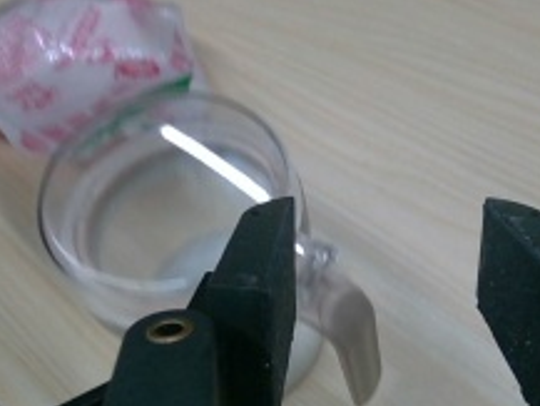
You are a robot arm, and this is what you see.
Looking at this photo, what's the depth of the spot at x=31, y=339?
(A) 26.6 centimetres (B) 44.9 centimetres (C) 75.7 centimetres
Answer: A
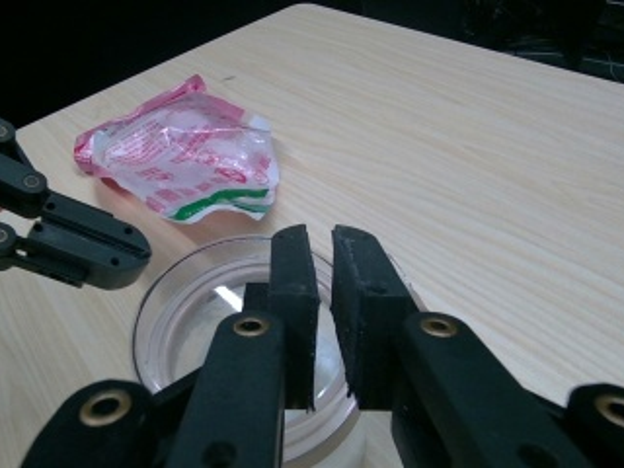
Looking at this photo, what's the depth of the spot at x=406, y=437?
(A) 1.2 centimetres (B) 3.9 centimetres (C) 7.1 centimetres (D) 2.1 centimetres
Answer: C
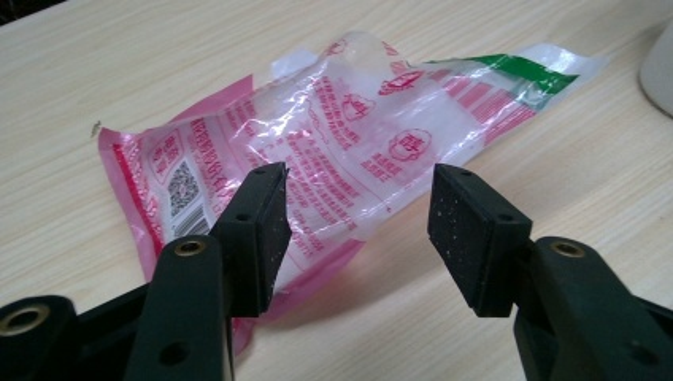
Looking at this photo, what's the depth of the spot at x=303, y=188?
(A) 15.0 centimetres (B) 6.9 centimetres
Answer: A
